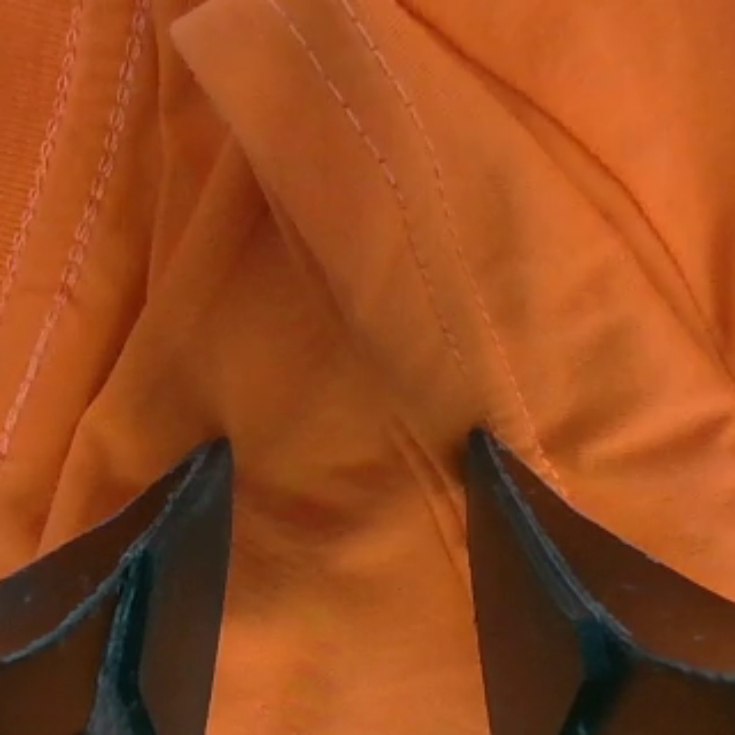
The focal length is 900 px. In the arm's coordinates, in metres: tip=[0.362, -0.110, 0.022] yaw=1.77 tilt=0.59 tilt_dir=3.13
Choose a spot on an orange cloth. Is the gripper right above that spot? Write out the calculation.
Orange cloth: pixel (370, 127)
Spot straight below the gripper: (345, 462)
Error right in the picture ≈ 0.004 m
Error up in the picture ≈ 0.054 m
Picture right, in the arm's axes = (cos(yaw), sin(yaw)) = (cos(1.77), sin(1.77)) = (-0.198, 0.980)
Picture up, in the arm's axes = (-sin(yaw), cos(yaw)) = (-0.980, -0.198)
Move = error right × picture right + error up × picture up = 0.004 × (-0.198, 0.980) + 0.054 × (-0.980, -0.198) = (-0.054, -0.007) m
Goal = tip + move = (0.362, -0.110) + (-0.054, -0.007) = (0.308, -0.117) m
Length of the move = √((-0.054)² + (-0.007)²) = 0.054 m
Lined up (within 0.02 m)? 0.054 ≥ 0.02, so no
